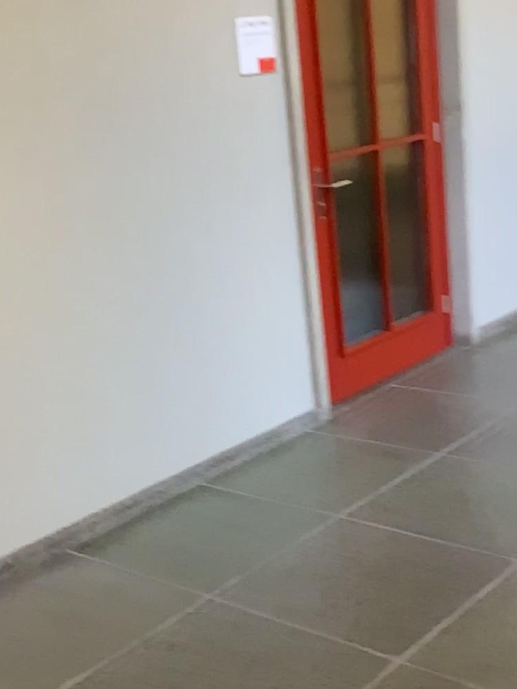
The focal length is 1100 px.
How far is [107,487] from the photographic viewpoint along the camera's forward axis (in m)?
3.97

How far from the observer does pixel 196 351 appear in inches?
167

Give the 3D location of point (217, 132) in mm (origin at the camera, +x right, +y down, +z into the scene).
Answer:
(-159, -813, 4260)

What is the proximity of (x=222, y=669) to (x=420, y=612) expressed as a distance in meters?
0.60

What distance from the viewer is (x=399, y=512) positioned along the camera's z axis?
379cm

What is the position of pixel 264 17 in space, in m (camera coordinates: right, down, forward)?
(0.02, -1.29, 4.41)

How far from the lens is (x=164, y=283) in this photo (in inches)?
161

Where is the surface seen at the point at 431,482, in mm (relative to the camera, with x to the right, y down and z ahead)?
(630, 502, 4022)

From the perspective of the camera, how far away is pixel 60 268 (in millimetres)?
3720

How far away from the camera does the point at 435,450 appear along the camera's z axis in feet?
14.2

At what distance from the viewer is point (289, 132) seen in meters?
4.59

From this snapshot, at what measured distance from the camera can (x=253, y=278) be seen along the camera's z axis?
4.48 meters

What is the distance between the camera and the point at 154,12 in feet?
12.9
